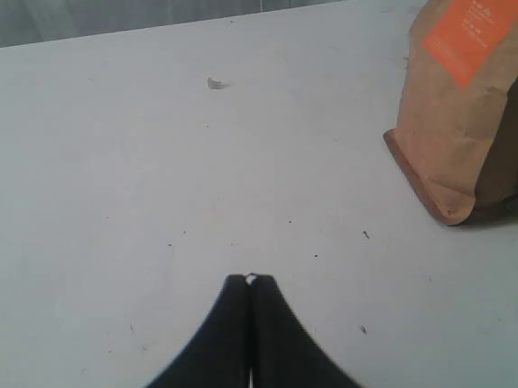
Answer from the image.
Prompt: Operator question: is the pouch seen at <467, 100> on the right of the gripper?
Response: yes

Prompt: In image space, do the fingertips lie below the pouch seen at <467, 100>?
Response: Yes.

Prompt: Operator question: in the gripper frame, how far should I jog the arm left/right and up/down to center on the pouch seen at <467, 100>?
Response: Right 5.3 inches, up 1.0 inches.

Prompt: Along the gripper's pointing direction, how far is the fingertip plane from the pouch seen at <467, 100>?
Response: 6.8 inches.

